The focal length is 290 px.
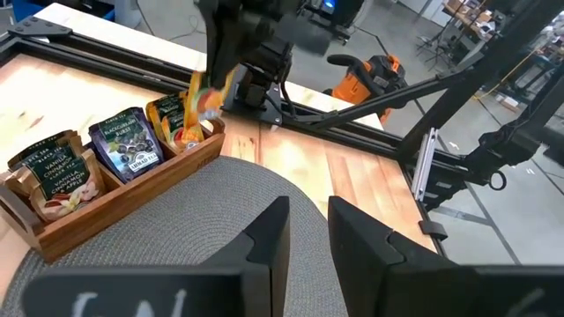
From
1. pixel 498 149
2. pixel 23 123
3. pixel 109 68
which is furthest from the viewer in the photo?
pixel 498 149

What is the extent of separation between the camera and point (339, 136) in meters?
0.593

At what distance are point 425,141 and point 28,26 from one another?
0.729 metres

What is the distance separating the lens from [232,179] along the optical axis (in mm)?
426

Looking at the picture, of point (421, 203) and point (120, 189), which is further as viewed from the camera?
point (421, 203)

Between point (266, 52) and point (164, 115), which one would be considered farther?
point (266, 52)

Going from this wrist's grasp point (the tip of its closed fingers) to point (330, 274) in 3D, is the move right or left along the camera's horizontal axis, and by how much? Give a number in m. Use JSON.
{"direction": "right", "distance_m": 0.052}

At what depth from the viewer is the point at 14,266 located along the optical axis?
259 mm

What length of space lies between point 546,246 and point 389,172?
2549mm

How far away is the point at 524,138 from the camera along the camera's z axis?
2.028 feet

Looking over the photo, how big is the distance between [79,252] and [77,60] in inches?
12.71

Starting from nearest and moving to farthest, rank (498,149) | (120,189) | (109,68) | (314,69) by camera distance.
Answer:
1. (120,189)
2. (109,68)
3. (498,149)
4. (314,69)

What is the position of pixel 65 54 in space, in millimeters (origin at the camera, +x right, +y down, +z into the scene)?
(-343, -168, 443)

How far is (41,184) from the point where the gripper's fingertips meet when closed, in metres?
0.261

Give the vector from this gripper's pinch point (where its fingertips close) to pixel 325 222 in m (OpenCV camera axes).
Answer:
(0.054, 0.076, 0.331)

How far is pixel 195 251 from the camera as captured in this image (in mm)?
332

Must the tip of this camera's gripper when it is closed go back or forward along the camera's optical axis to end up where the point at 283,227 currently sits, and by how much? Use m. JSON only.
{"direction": "back", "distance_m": 0.031}

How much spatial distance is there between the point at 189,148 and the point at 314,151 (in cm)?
25.3

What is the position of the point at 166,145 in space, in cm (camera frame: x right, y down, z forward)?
(-14.8, -1.9, 35.5)

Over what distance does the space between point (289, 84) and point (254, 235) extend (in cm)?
64.7

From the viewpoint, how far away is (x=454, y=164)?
0.724 metres

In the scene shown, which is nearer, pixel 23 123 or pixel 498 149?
pixel 23 123

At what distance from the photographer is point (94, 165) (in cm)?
28.2

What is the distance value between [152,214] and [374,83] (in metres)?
1.876

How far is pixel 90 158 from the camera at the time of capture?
0.899ft

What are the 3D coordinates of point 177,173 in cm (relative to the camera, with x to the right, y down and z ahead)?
(-13.8, 1.7, 36.8)

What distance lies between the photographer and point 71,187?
0.265 meters
